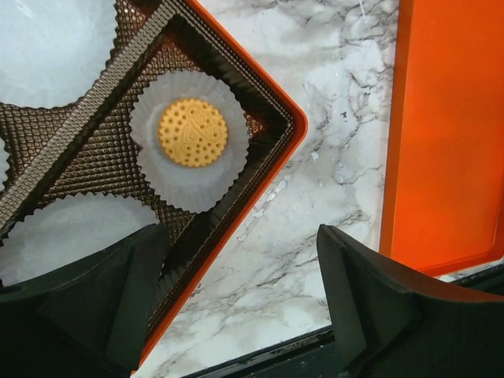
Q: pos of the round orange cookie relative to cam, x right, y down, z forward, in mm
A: (-42, -43, 211)
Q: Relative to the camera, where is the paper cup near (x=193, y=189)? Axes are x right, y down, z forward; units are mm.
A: (-45, -3, 226)
